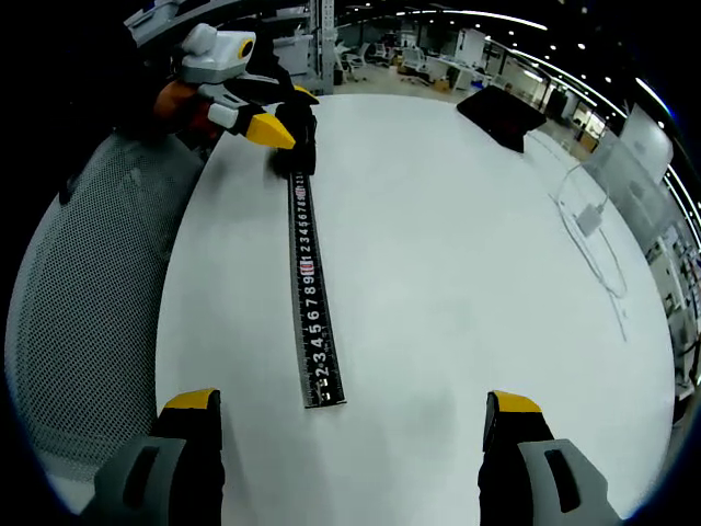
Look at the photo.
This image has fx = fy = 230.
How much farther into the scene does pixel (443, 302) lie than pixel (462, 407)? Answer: 41 millimeters
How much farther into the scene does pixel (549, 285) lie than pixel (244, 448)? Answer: 77 millimeters
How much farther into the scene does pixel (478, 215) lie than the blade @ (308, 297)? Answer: 73 millimeters
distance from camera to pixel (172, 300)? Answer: 169 millimeters
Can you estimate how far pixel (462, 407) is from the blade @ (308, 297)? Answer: 143 millimeters
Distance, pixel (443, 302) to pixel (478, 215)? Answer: 130 millimeters
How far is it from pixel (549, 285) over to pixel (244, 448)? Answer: 331 millimeters
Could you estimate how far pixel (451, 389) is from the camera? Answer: 148 millimeters
